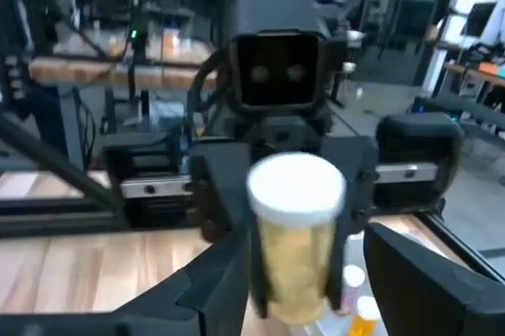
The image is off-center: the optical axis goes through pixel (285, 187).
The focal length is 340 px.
hey, could you tell me where the yellow bottle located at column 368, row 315 is compared to the gripper's fingertips? i'd like x, y, z in cm, with the camera's axes being x right, y down, z forward.

(7.9, 11.6, 23.5)

